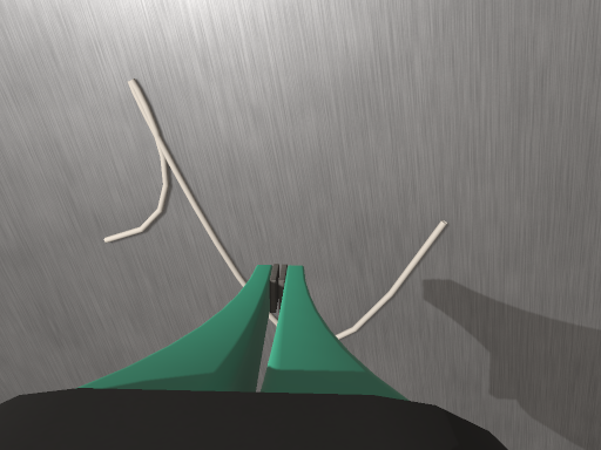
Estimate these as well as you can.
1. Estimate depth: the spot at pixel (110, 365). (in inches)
14.2
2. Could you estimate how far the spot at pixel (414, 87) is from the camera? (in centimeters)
23.4
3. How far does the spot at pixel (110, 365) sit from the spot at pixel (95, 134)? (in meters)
0.183
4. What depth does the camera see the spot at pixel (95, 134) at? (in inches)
10.8
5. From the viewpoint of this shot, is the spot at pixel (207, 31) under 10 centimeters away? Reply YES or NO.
NO
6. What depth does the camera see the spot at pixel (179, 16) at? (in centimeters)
23.8
